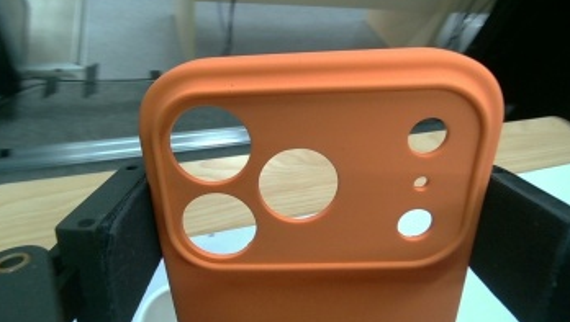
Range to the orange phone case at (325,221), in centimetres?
approximately 7.6 centimetres
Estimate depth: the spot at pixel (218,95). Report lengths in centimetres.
approximately 6.7 centimetres
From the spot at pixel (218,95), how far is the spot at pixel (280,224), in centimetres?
approximately 3.0 centimetres
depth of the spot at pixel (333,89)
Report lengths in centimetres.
approximately 6.5 centimetres
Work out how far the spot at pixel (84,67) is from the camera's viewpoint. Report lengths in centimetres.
approximately 144.2 centimetres
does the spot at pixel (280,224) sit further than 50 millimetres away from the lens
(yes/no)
yes
